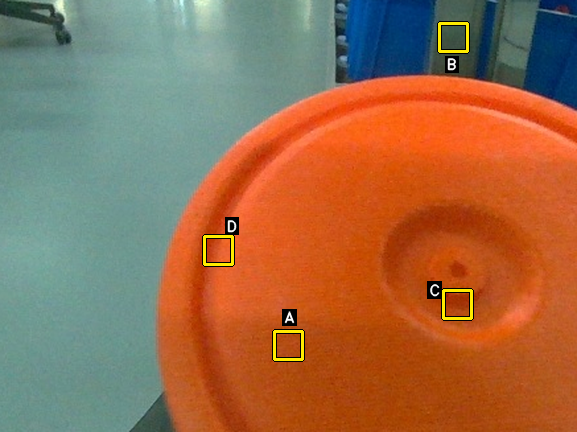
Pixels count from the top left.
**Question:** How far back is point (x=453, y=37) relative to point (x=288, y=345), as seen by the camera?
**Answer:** Roughly 0.596m

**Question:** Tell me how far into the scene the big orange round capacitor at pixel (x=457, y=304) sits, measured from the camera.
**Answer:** Roughly 0.071m

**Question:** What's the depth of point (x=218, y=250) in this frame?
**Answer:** Roughly 0.076m

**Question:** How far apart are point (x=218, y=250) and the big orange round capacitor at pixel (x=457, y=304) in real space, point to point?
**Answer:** Roughly 0.034m

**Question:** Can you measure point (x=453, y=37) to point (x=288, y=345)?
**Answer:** Roughly 0.681m

